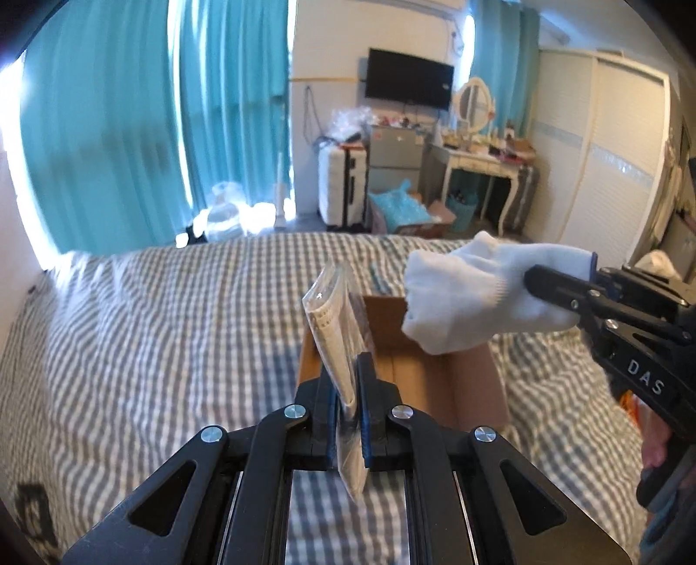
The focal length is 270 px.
The spot at pixel 319,119 lies at roughly 1729 mm from the camera.
For the spot at pixel 499,398 versus the spot at pixel 205,409, the deeper object is the spot at pixel 205,409.
The spot at pixel 554,389 is farther from the camera than the spot at pixel 421,277 by 130 mm.
The z-distance from the camera to the spot at pixel 322,122 is 1746 mm.
From where the picture was taken, the spot at pixel 512,151 is about 1708 mm away.
The spot at pixel 421,277 lies at a distance from the spot at pixel 319,119 of about 2052 mm.
The 3D distance between the spot at pixel 554,389 and the spot at pixel 322,122 comes to 2103 mm.
